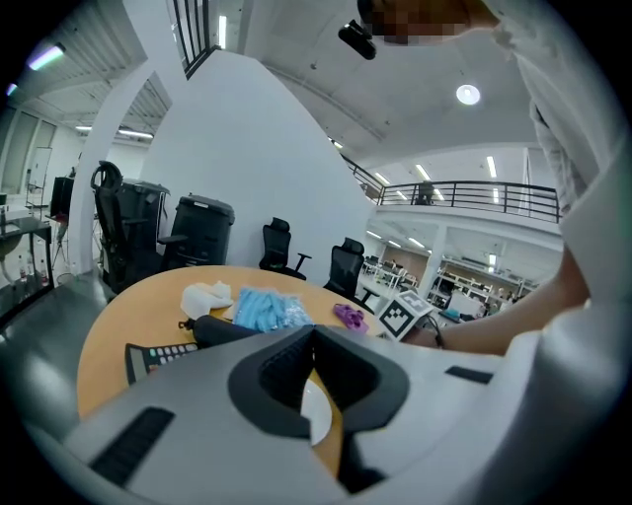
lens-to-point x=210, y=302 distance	326 mm
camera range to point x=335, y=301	753 mm
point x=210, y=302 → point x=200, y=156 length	2030 mm
